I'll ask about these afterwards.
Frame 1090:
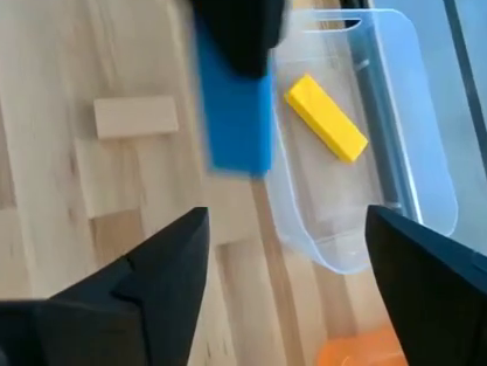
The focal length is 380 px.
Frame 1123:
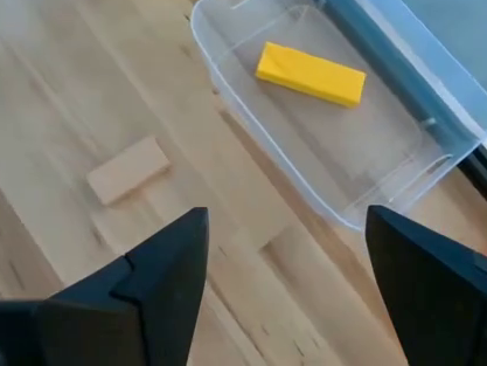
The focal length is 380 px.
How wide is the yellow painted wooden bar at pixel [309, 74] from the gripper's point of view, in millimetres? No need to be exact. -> 34
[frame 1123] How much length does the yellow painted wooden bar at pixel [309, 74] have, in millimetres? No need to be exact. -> 92
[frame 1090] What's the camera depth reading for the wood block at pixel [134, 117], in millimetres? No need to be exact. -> 294
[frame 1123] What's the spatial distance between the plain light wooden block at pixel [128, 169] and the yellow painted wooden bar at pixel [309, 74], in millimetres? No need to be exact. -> 170
